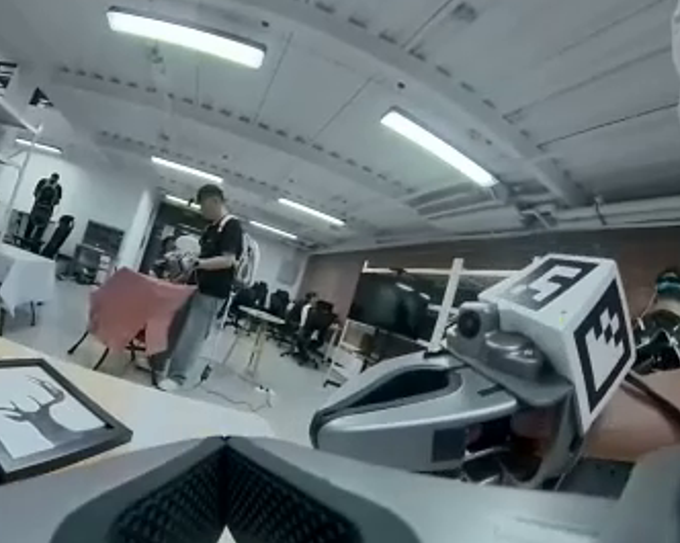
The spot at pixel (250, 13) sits 170 cm from the camera.
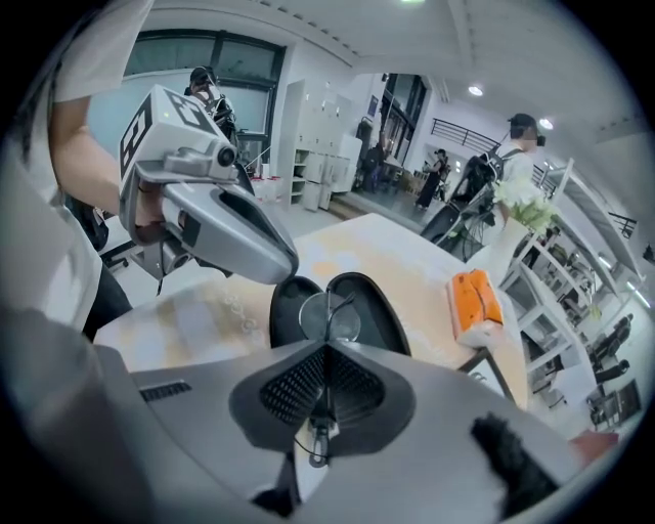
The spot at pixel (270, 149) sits 196 cm from the camera.
